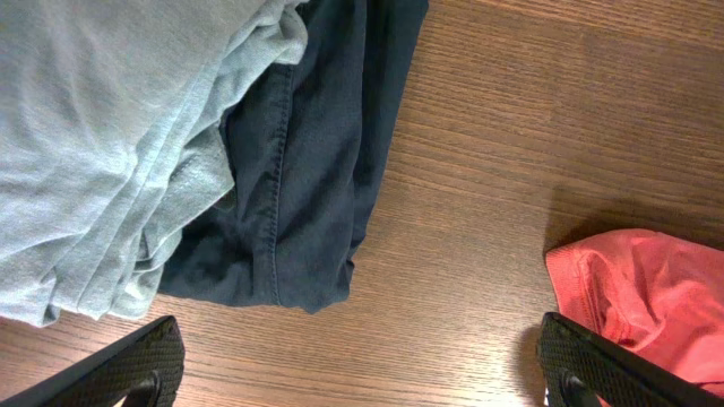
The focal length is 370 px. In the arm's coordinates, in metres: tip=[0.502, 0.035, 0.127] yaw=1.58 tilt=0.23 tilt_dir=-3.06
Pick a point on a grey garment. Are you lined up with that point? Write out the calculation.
Grey garment: pixel (127, 71)
Going straight down, the gripper lands at: (365, 219)
Gap right in the picture ≈ -0.077 m
Gap up in the picture ≈ 0.069 m
Picture right, in the arm's axes = (cos(yaw), sin(yaw)) = (cos(1.58), sin(1.58)) = (-0.009, 1.000)
Picture up, in the arm's axes = (-sin(yaw), cos(yaw)) = (-1.000, -0.009)
Move = gap right · picture right + gap up · picture up = -0.077 · (-0.009, 1.000) + 0.069 · (-1.000, -0.009) = (-0.068, -0.078) m
New position = tip + move = (0.502, 0.035) + (-0.068, -0.078) = (0.434, -0.043) m
Length of the move = √((-0.068)² + (-0.078)²) = 0.103 m
Lined up (within 0.02 m)? 0.103 ≥ 0.02, so no
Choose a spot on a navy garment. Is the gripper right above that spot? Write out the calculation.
Navy garment: pixel (265, 250)
Going straight down, the gripper lands at: (365, 219)
Gap right in the picture ≈ -0.049 m
Gap up in the picture ≈ -0.010 m
Picture right, in the arm's axes = (cos(yaw), sin(yaw)) = (cos(1.58), sin(1.58)) = (-0.009, 1.000)
Picture up, in the arm's axes = (-sin(yaw), cos(yaw)) = (-1.000, -0.009)
Move = gap right · picture right + gap up · picture up = -0.049 · (-0.009, 1.000) + (-0.010) · (-1.000, -0.009) = (0.010, -0.049) m
New position = tip + move = (0.502, 0.035) + (0.010, -0.049) = (0.512, -0.014) m
Length of the move = √(0.010² + (-0.049)²) = 0.050 m
Lined up (within 0.02 m)? 0.050 ≥ 0.02, so no
